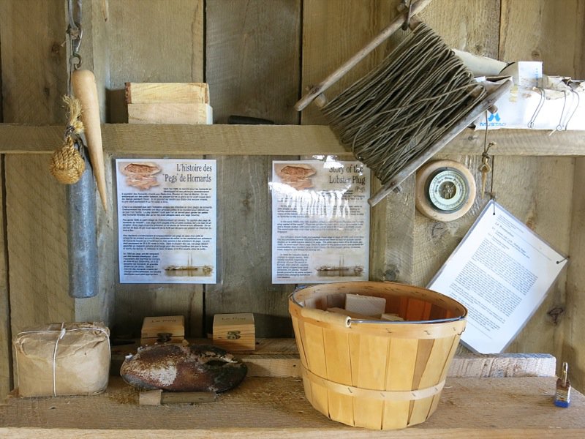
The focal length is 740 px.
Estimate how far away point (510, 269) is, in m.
1.715
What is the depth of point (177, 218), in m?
1.664
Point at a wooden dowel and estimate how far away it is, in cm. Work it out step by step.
Location: (442, 140)
Opposite edges: (371, 204), (511, 81)
Apparent span = √((511 - 371)² + (204 - 81)²) = 186 px
Real span ≈ 37.3 cm
Distance from the camera = focal length · real span / apparent span = 740 · 37.3 / 186 = 148.4 cm
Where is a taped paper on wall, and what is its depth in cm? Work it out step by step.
Location: (498, 278)
Opposite edges: (480, 353), (512, 216)
Apparent span = √((512 - 480)² + (353 - 216)²) = 141 px
Real span ≈ 32.4 cm
Distance from the camera = focal length · real span / apparent span = 740 · 32.4 / 141 = 170.0 cm
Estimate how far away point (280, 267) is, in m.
1.691
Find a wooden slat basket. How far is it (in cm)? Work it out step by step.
Location: (375, 352)
Opposite edges: (299, 349), (453, 356)
Apparent span = √((453 - 299)² + (356 - 349)²) = 154 px
Real span ≈ 28.0 cm
Distance from the camera = focal length · real span / apparent span = 740 · 28.0 / 154 = 134.5 cm
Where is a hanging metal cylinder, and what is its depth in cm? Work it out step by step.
Location: (82, 235)
Opposite edges: (82, 154), (82, 297)
Apparent span = 297 - 154 = 143 px
Real span ≈ 28.4 cm
Distance from the camera = focal length · real span / apparent span = 740 · 28.4 / 143 = 147.0 cm
